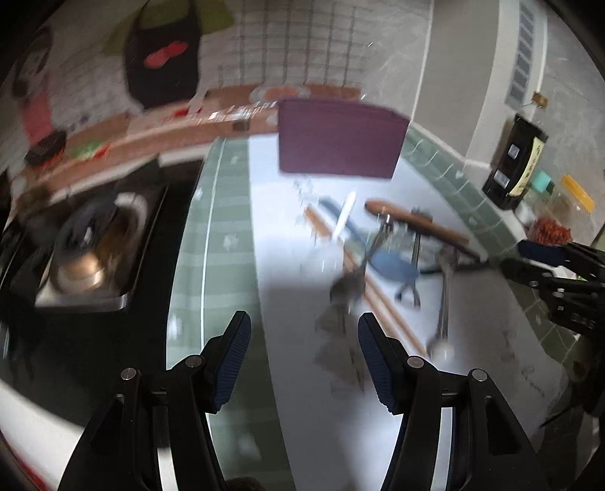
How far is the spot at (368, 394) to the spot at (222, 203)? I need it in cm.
25.8 centimetres

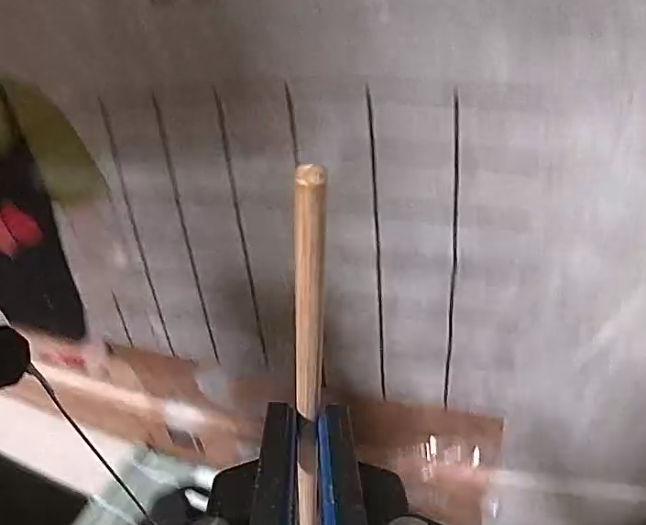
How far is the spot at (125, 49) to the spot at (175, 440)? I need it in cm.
31.8 centimetres

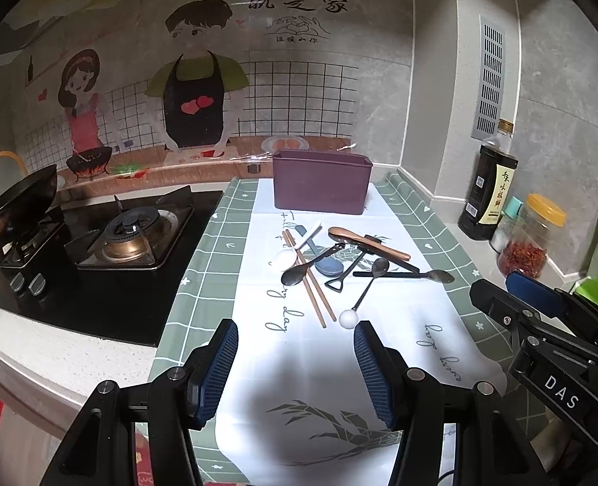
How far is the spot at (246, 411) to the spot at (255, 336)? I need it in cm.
9.0 centimetres

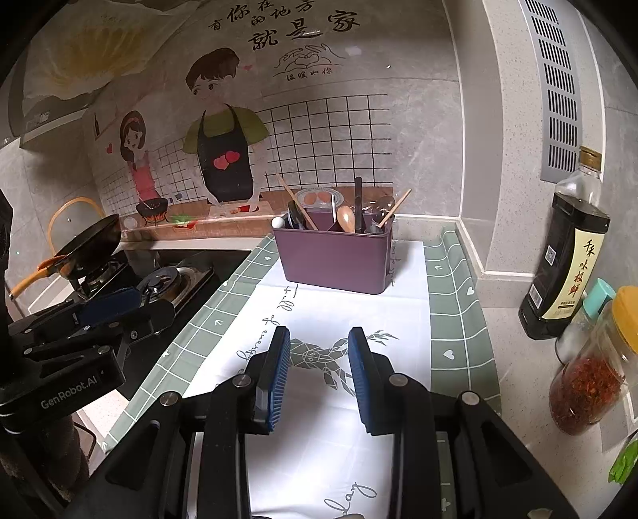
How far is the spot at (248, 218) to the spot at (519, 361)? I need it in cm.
64.1 centimetres

